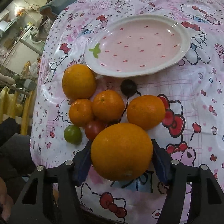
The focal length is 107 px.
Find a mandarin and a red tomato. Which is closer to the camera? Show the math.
Mandarin: pixel (146, 112), depth ≈ 10.9 cm
Red tomato: pixel (94, 129), depth ≈ 13.3 cm
Depths: 10.9 < 13.3
Answer: mandarin
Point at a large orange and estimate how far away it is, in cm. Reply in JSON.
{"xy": [79, 82], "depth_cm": 14.1}
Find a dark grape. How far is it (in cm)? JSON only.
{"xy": [128, 86], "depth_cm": 14.7}
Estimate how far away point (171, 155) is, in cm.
10.4
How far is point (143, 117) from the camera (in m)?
0.110
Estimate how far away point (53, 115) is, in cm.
18.1
